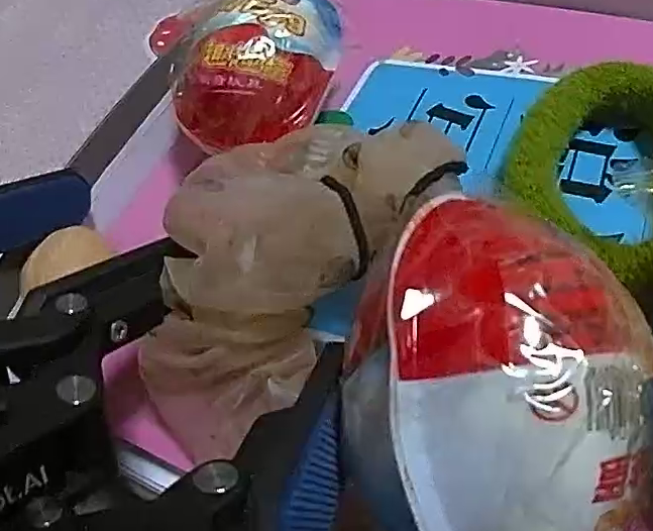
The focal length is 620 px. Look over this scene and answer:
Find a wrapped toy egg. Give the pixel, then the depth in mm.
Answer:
(500,400), 79 mm

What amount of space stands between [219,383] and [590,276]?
8.3cm

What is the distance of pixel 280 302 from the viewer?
132 mm

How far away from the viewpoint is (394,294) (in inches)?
3.62

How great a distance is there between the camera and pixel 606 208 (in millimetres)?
164

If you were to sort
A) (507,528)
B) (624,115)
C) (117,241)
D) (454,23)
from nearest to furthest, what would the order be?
(507,528), (624,115), (117,241), (454,23)

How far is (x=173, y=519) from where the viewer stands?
0.248ft

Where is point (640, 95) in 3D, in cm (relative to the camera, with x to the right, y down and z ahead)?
(9.4, -5.2, 16.6)

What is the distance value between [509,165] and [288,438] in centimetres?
10.6

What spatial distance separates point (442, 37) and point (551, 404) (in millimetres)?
187

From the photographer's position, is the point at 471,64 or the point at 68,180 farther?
the point at 471,64

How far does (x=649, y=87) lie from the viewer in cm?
16.3

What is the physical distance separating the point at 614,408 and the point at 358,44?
195 mm

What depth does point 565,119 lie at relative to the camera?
0.166 m

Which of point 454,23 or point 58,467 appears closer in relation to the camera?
point 58,467

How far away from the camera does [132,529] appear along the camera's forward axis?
80 mm

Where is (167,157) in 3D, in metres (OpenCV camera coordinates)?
(-0.061, -0.038, 0.224)

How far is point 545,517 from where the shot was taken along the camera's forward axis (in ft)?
0.249
